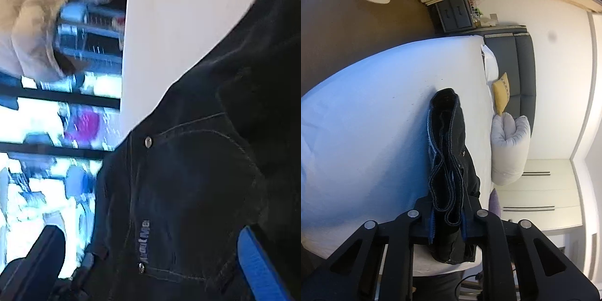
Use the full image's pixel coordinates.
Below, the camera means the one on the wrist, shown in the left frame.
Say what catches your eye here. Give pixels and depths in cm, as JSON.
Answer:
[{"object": "beige puffer jacket", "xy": [21, 19], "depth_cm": 102.1}]

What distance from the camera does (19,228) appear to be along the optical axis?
2.528 meters

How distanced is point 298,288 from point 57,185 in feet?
9.063

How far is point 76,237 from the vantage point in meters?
2.651

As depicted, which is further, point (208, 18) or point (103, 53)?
point (103, 53)

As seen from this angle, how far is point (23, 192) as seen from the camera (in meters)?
2.546

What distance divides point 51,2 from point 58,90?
47.4cm

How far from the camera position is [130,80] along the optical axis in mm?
523

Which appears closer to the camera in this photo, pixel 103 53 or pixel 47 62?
pixel 47 62

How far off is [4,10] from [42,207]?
197.3cm

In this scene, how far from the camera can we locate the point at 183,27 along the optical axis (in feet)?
1.178

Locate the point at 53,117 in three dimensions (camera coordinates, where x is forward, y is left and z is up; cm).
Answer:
(279.6, 93.4, 30.9)

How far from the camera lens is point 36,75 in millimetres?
1195

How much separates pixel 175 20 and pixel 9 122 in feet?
8.658

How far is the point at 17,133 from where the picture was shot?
8.692ft

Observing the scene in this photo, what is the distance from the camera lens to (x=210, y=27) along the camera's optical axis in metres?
0.299

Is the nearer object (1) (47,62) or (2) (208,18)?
(2) (208,18)

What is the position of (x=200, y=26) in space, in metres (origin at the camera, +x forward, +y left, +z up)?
(0.319, -0.057, 0.139)
